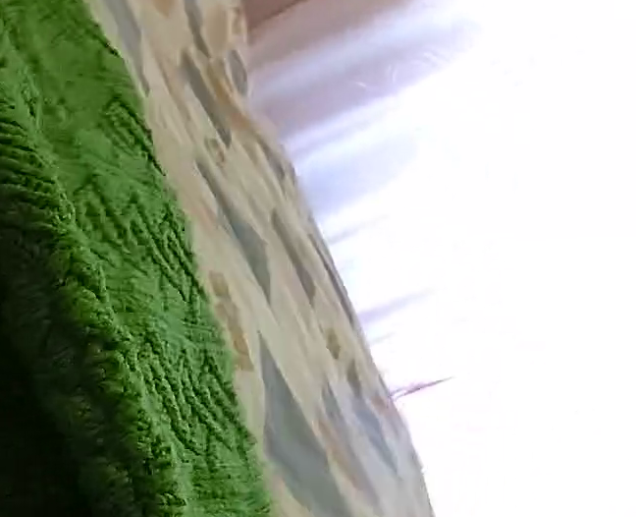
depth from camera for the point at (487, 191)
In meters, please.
2.11 meters.
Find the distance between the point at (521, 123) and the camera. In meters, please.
2.12 meters.
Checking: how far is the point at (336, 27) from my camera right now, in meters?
2.22 meters.
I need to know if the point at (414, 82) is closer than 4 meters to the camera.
Yes.
